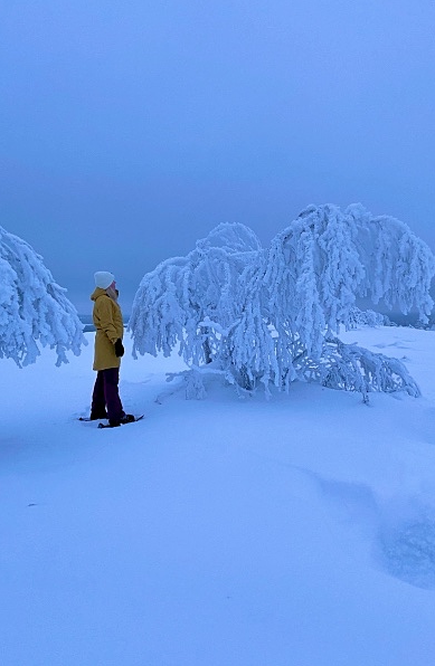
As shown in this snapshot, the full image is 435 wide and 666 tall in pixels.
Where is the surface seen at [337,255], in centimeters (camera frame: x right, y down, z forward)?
(114, -74, 422)

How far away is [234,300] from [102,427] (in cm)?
226

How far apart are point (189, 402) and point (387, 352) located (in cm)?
825

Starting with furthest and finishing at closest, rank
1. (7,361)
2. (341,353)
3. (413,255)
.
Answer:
(7,361) > (341,353) > (413,255)

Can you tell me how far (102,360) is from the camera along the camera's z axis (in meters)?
5.21

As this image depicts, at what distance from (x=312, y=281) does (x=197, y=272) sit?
2084mm

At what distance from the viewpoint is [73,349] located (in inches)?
165

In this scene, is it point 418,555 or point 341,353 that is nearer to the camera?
point 418,555

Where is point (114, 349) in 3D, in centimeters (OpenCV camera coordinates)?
(-121, 19, 520)

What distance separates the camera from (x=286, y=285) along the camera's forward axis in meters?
4.86

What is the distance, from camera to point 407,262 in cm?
471

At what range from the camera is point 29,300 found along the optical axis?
3903 mm

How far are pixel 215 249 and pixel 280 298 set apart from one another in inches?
59.5

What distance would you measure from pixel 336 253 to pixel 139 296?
9.31ft

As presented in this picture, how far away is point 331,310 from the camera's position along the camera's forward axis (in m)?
4.30

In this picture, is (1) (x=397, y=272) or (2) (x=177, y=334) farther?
(2) (x=177, y=334)

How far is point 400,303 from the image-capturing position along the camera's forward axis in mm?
4794

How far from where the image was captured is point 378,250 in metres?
4.73

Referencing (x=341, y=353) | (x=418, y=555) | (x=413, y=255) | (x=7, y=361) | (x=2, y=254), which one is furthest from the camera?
(x=7, y=361)

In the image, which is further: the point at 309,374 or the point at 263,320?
the point at 309,374

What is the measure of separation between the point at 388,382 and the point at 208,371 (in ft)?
7.98

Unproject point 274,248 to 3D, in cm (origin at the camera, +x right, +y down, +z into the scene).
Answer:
(63, -93, 485)

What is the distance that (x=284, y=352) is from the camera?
506 centimetres
